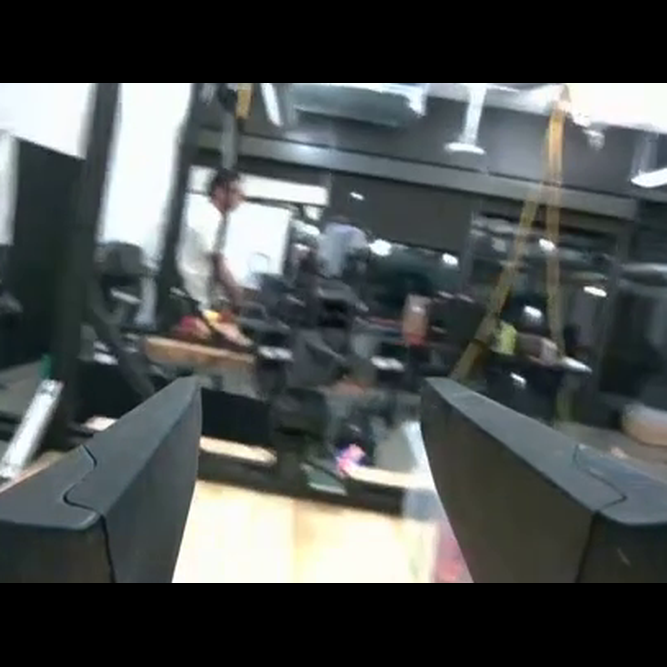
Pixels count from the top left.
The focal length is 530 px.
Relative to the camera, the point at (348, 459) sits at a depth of 0.9 meters.
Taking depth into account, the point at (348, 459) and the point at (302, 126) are 3.6 meters apart.
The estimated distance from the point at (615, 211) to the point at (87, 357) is 4.2 meters.
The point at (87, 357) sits 0.8 meters from the camera.
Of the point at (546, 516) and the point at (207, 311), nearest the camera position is the point at (546, 516).
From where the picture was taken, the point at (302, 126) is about 4.0 meters away.
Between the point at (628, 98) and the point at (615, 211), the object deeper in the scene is the point at (615, 211).
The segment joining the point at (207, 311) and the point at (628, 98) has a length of 3.0 meters.
